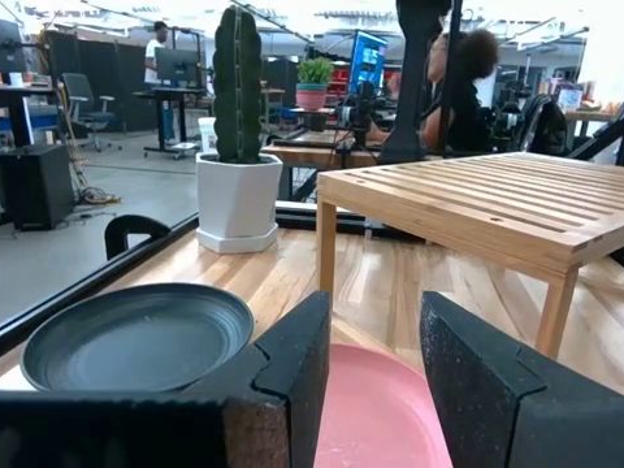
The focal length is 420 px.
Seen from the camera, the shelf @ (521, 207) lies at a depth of 32 centimetres.
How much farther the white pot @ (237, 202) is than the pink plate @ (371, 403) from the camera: 30 centimetres.
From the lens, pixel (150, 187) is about 449 centimetres away.
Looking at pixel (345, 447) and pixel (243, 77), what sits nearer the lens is pixel (345, 447).
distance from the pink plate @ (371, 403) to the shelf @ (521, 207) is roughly 20 centimetres
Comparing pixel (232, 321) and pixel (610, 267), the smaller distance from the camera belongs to pixel (232, 321).
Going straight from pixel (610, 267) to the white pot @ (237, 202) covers 60 centimetres.
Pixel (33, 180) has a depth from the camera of 333 centimetres.
